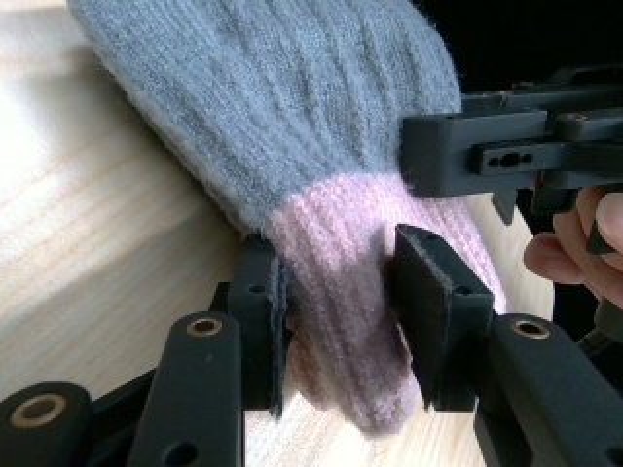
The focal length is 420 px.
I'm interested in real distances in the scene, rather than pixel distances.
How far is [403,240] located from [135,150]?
71 millimetres

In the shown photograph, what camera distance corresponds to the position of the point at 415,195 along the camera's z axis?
0.127 m

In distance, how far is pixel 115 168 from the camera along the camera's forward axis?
0.102m

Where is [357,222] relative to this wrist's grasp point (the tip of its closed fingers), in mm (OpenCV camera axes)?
(2, -10, -22)

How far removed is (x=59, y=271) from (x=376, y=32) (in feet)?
0.361

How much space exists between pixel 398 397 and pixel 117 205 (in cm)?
7.8

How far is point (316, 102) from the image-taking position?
10.8cm

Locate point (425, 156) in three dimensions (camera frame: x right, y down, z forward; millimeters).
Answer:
(34, -23, 128)

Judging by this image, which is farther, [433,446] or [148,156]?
[433,446]

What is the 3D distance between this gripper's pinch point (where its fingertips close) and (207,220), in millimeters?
38

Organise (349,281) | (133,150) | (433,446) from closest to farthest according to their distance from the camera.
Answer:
(349,281) → (133,150) → (433,446)

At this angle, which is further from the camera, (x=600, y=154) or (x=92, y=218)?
(x=600, y=154)

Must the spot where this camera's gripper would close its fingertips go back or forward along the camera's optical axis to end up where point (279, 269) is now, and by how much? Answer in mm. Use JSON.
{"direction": "back", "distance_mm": 31}

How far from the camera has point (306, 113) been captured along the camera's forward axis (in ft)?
0.332

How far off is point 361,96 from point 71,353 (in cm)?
10.0

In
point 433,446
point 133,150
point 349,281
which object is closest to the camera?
point 349,281

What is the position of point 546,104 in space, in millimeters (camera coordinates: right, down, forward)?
(85, -47, 153)

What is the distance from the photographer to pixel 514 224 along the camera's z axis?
29.3cm

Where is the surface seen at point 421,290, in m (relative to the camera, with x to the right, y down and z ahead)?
(0.021, 0.011, 0.080)

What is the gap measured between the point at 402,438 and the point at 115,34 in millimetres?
144

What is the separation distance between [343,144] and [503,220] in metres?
0.204

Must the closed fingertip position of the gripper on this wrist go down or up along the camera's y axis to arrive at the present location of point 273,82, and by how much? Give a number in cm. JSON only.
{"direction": "up", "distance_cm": 4.2}

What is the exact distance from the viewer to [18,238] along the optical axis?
0.083 m

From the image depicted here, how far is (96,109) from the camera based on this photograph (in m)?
0.104

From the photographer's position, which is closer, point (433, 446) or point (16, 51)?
point (16, 51)

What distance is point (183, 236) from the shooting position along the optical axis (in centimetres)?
11.0

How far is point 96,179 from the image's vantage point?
98 mm
